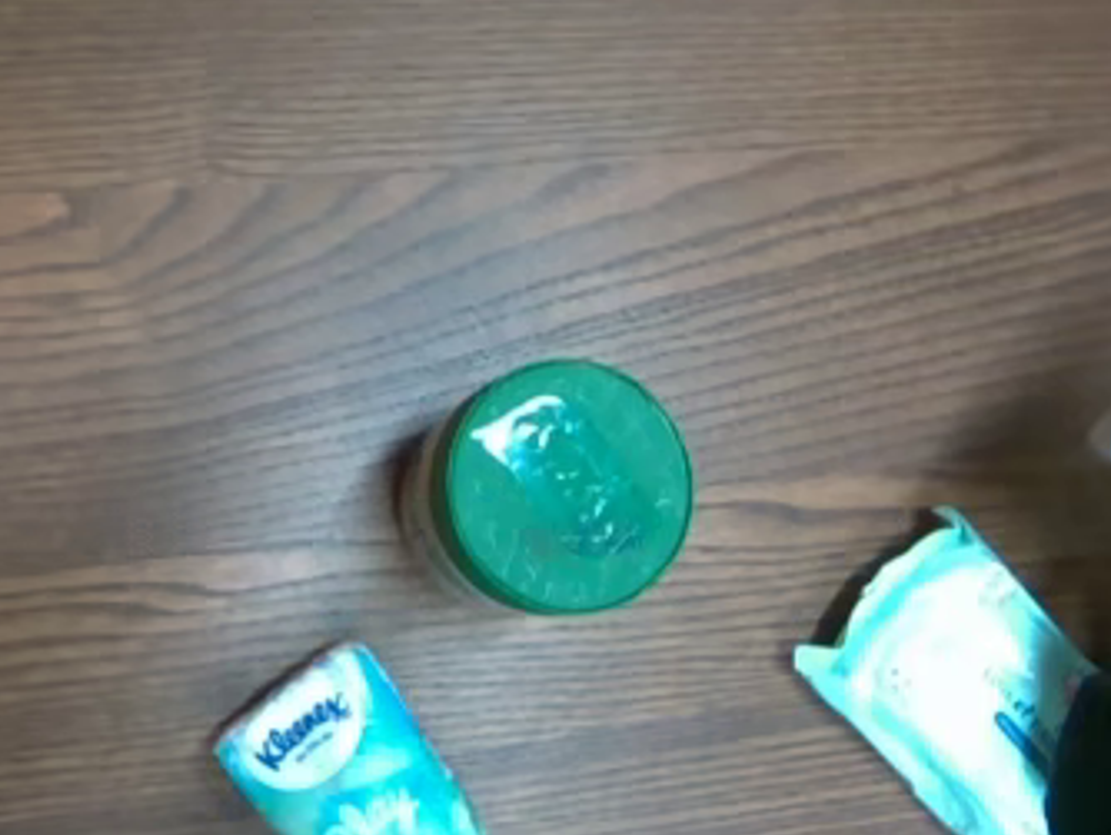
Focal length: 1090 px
Distance, the teal tissue pack seen at x=334, y=766 to the packet seen at x=946, y=673? -> approx. 194 millimeters
camera to the jar seen at x=547, y=477 distance pls -> approx. 270 millimeters
Not the length, the width: how wide is the jar seen at x=547, y=477? -> approx. 69 millimeters
